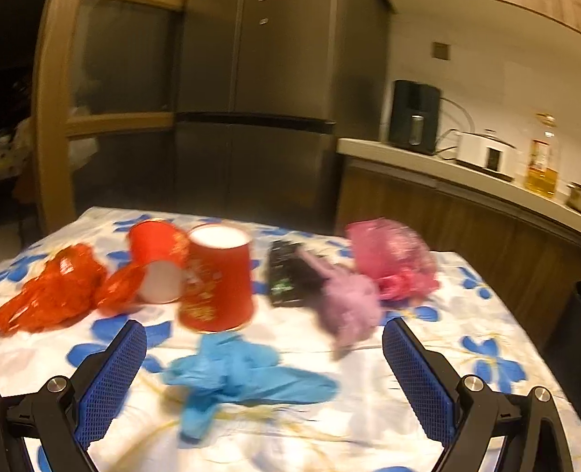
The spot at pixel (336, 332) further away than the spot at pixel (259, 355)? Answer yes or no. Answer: yes
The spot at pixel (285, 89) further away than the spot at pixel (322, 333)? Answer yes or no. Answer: yes
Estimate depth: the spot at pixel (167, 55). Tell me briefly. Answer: Estimated at 42.0 in.
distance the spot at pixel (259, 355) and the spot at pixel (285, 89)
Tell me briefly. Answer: Just about 32.8 in.
